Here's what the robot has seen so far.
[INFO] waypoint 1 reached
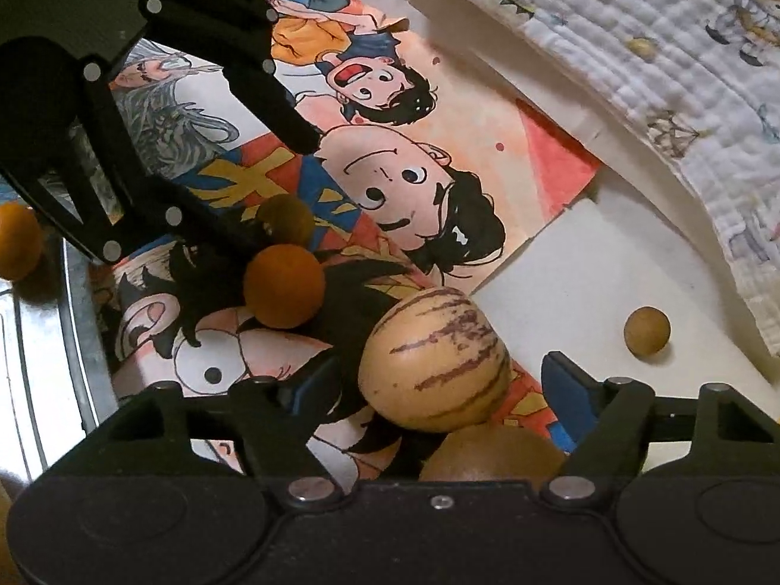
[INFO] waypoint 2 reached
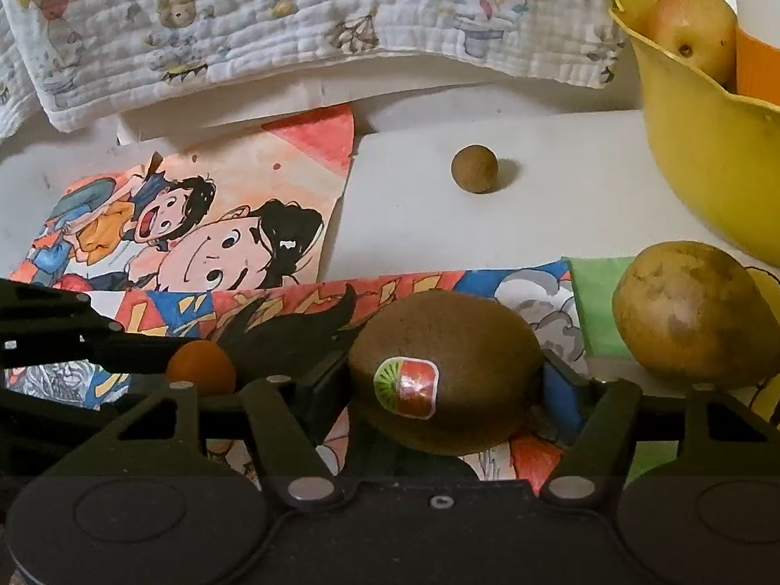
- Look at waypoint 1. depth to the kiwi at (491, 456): 5.1in.
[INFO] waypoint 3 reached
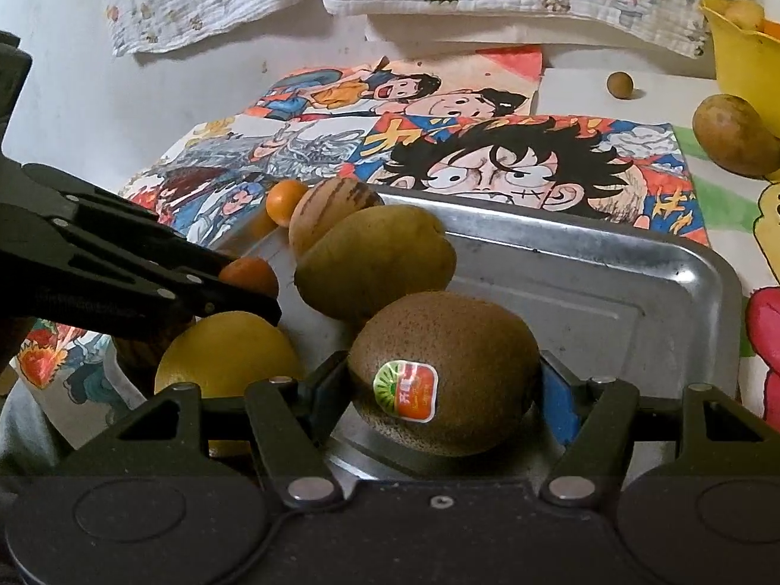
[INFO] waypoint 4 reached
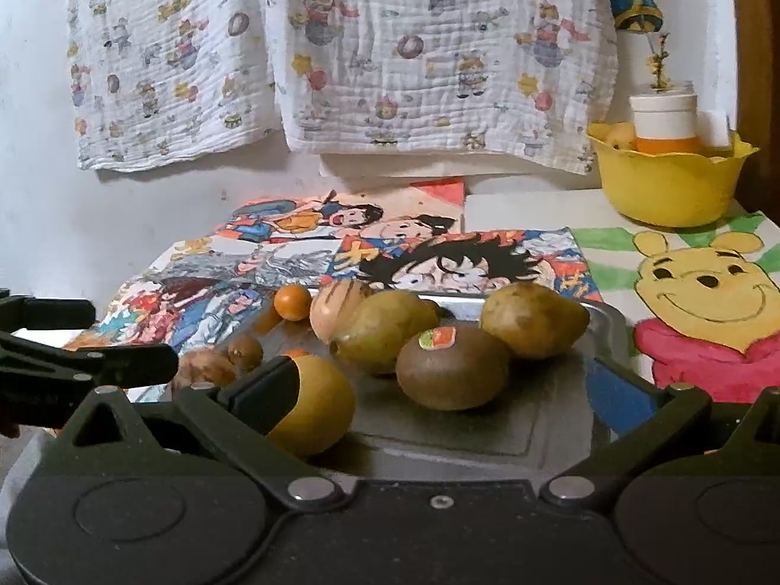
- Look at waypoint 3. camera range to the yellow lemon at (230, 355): 5.5in.
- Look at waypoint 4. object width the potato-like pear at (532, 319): 2.6in.
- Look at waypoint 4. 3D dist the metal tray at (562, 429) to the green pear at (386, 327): 4.9in.
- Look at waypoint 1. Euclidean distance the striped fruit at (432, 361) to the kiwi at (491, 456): 1.4in.
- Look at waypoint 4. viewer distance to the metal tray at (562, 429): 9.2in.
